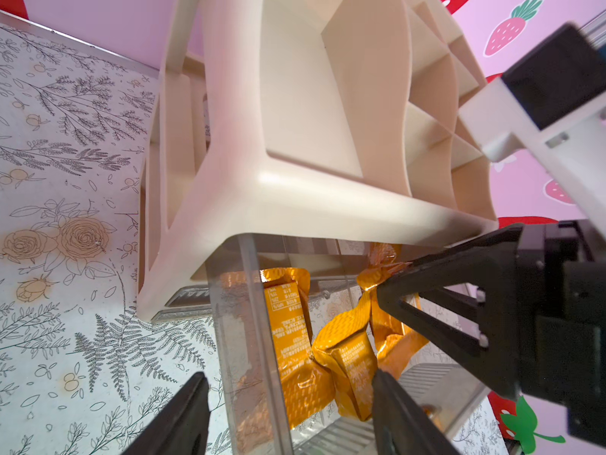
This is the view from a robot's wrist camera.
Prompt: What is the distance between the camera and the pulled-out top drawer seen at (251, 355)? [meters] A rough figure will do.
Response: about 0.10 meters

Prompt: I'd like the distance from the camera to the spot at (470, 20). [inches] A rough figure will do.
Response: about 18 inches

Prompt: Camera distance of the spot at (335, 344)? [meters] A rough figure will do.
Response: about 0.15 meters

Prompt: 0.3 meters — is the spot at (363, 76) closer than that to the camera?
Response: yes

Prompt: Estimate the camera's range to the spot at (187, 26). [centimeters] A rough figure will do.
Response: about 15 centimeters

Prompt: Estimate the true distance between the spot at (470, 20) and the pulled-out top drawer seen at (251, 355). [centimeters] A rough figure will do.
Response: about 61 centimeters

